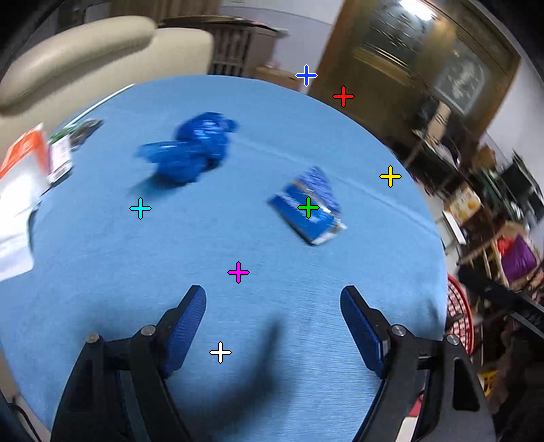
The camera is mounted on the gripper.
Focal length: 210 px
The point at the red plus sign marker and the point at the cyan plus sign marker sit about 2.635 m from each other.
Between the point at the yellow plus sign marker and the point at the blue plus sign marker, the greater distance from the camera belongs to the point at the blue plus sign marker.
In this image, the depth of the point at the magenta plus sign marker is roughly 0.172 m.
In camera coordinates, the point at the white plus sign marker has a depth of 0.131 m.
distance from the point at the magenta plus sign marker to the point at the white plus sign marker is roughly 0.068 m
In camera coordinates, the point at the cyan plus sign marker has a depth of 0.181 m.
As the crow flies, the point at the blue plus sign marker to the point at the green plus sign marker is 2.532 m.
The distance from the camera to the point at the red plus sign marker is 1.999 m.
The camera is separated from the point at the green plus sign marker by 0.210 m.
